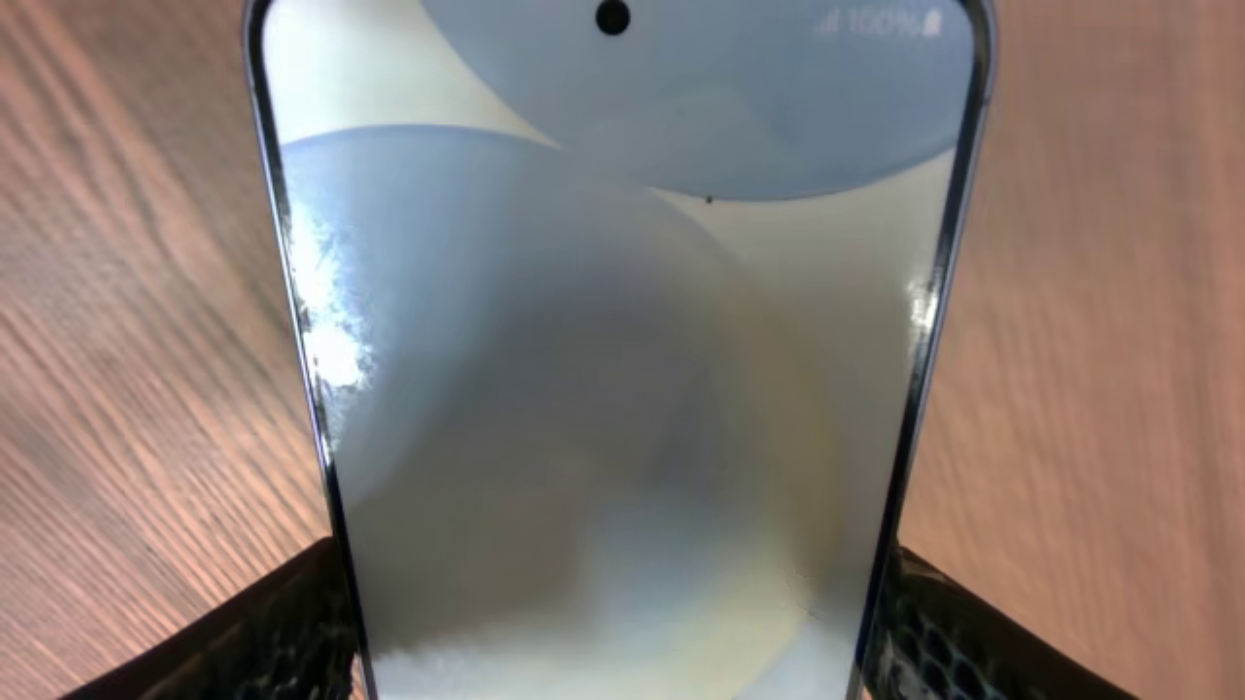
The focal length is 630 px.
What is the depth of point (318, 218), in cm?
7.0
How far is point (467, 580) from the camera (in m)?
0.085
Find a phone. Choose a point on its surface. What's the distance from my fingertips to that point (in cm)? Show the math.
Where the fingertips would meet: at (618, 574), depth ≈ 9.5 cm
Phone: at (623, 370), depth ≈ 7.5 cm
Ahead = object depth - fingertip depth = 7.5 - 9.5 = -2.0 cm
Right of the fingertips ≈ 0.1 cm
Down from the fingertips ≈ -3.1 cm
Straight-line distance = √(ahead² + right² + down²) = √((-2.0)² + 0.1² + (-3.1)²) = 3.7 cm
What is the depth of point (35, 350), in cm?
15.3
